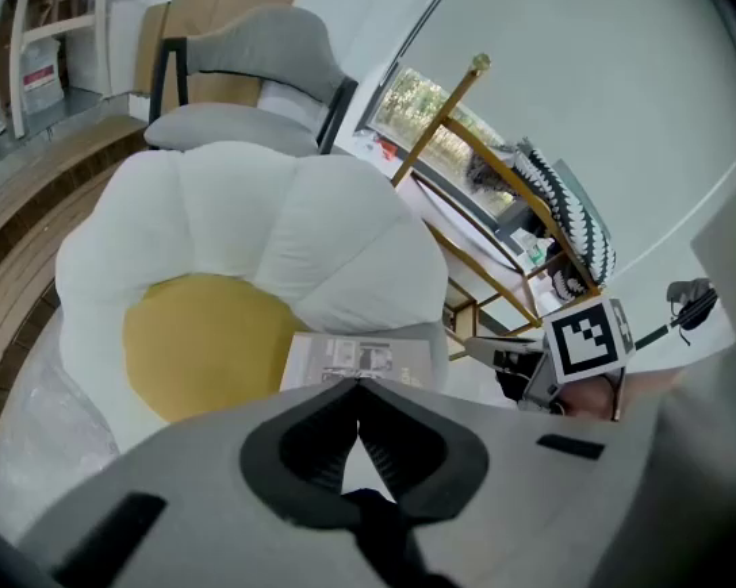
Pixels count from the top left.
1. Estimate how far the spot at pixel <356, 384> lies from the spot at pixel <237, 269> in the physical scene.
~44.3 cm
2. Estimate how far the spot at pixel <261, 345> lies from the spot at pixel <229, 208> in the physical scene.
~28.5 cm
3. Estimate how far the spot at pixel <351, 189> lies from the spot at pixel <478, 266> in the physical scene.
~37.5 cm
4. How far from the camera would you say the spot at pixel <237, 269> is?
~41.5 cm
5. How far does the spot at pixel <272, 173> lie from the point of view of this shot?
~32.9 cm
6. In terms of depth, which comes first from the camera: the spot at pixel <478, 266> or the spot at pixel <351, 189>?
The spot at pixel <351, 189>
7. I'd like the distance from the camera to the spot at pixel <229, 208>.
~33.3 cm
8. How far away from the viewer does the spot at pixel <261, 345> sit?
~37.9 cm
